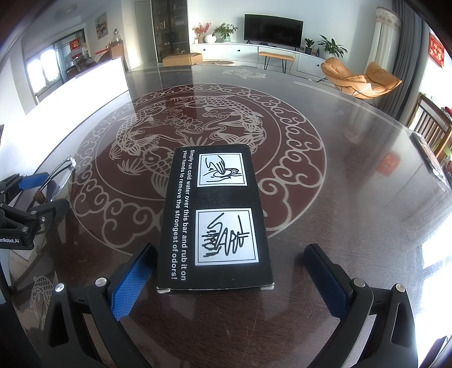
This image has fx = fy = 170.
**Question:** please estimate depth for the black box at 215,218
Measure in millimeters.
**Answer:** Approximately 87 millimeters.

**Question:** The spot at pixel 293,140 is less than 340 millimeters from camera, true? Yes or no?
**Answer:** Yes

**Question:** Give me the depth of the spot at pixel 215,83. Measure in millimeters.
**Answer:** Depth: 264 millimeters.

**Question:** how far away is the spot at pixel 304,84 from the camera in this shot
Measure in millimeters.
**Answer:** 295 millimeters.

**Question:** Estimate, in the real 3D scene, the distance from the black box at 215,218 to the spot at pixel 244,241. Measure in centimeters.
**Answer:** About 1.9 centimeters apart.

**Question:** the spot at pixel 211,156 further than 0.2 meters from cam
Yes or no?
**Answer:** No

